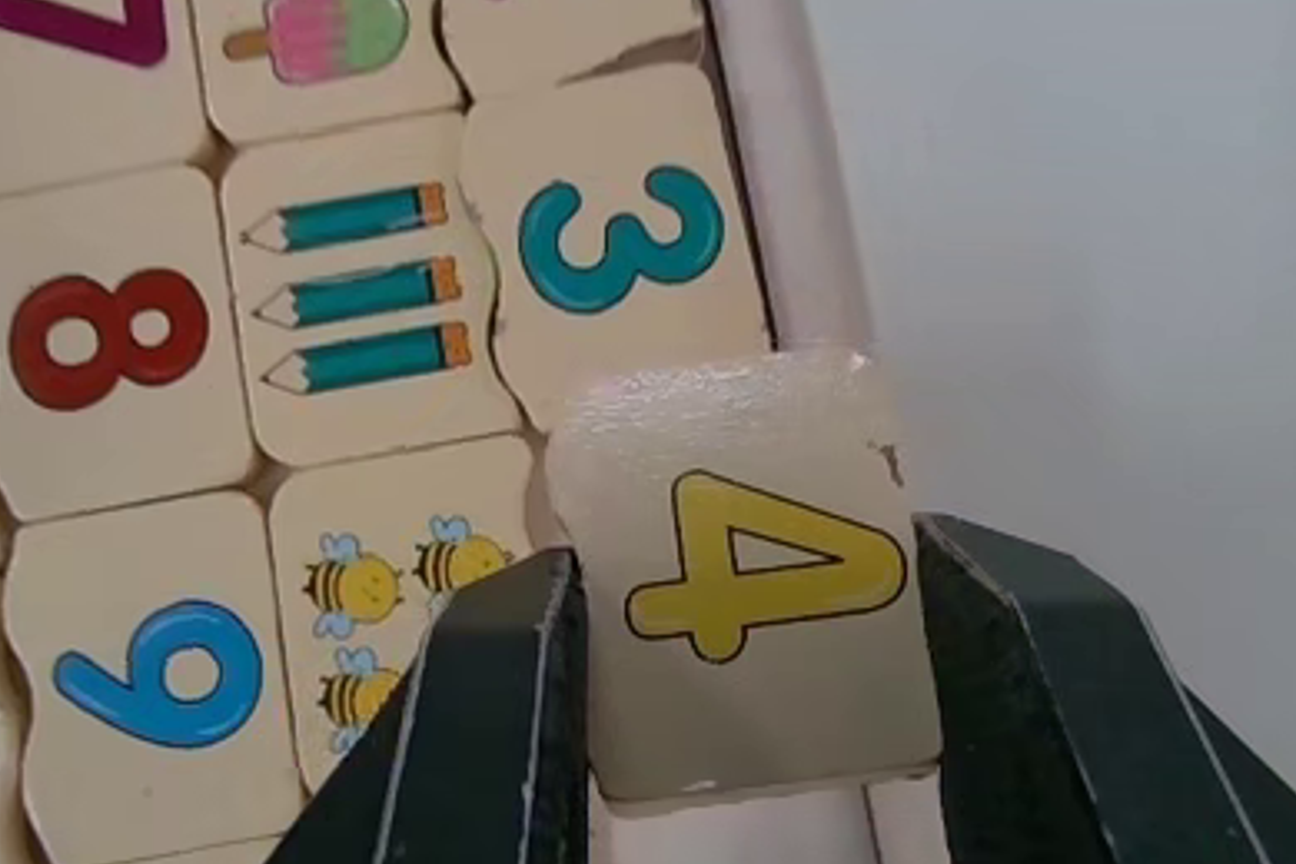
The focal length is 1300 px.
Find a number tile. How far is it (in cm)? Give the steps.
Location: (726, 493)
Edges: (710, 365), (772, 789)
Apparent size = sqrt((772 - 710)**2 + (789 - 365)**2) = 429 px
True size ~ 3.3 cm
Distance from the camera = focal length * true size / apparent size = 1300 * 3.3 / 429 = 10.0 cm
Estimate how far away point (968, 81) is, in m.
0.14
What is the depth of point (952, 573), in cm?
8.9
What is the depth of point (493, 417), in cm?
13.4
